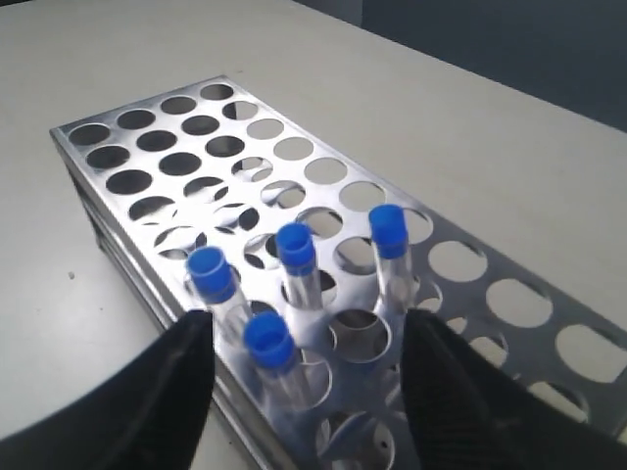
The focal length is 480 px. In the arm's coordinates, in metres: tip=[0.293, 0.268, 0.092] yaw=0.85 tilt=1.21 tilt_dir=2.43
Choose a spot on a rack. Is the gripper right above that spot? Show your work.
Rack: pixel (61, 136)
Going straight down, the gripper lands at: (310, 409)
Error right in the image ≈ -0.133 m
Error up in the image ≈ 0.152 m
Image right, in the arm's axes = (cos(yaw), sin(yaw)) = (cos(0.85), sin(0.85)) = (0.660, 0.751)
Image up, in the arm's axes = (-sin(yaw), cos(yaw)) = (-0.751, 0.660)
Move = error right × image right + error up × image up = -0.133 × (0.660, 0.751) + 0.152 × (-0.751, 0.660) = (-0.202, 0.000) m
Goal = tip + move = (0.293, 0.268) + (-0.202, 0.000) = (0.091, 0.268) m
Length of the move = √((-0.202)² + 0.000²) = 0.202 m
Lined up (within 0.02 m)? 0.202 ≥ 0.02, so no
